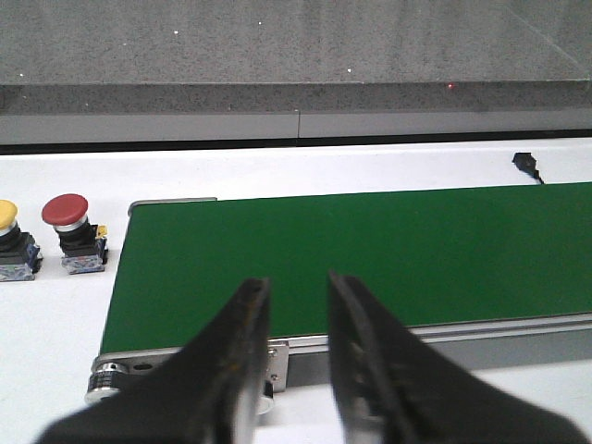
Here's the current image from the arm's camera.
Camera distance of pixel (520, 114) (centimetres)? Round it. Depth: 62 cm.
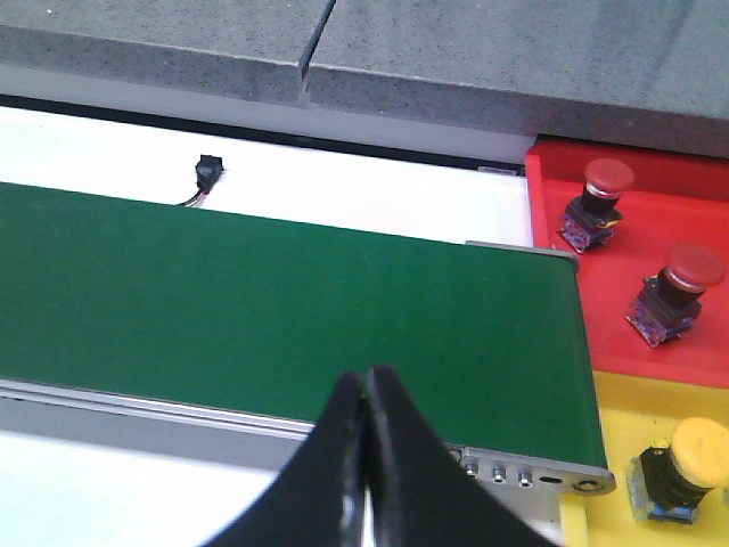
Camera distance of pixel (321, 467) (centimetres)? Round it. Depth: 8 cm.
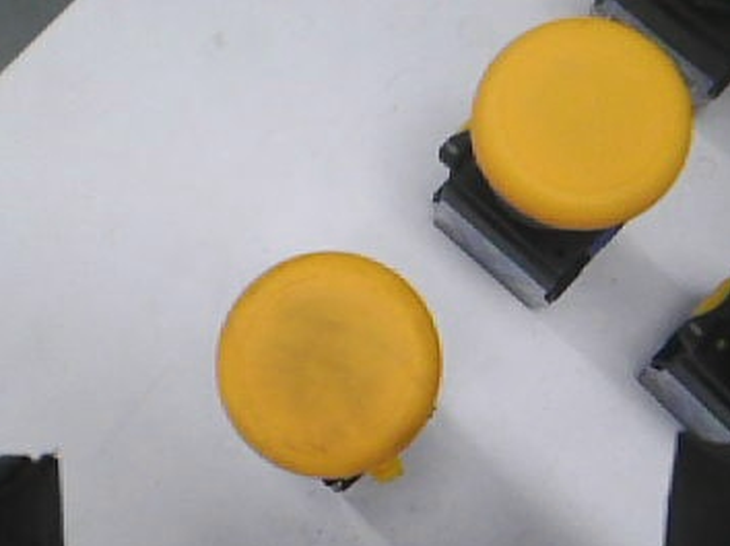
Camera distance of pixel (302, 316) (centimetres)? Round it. Depth: 17 cm.
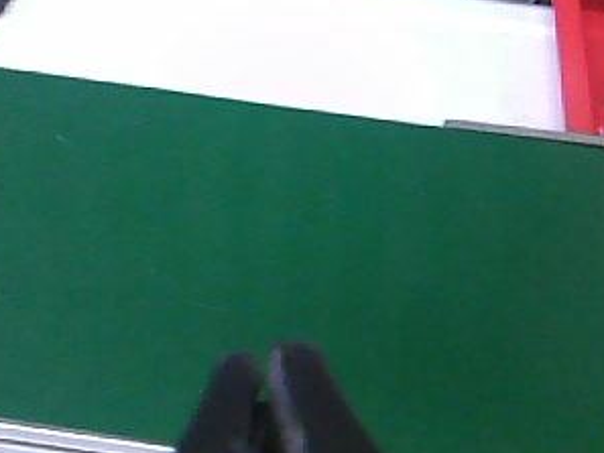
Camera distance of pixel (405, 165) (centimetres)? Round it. Depth: 38 cm.
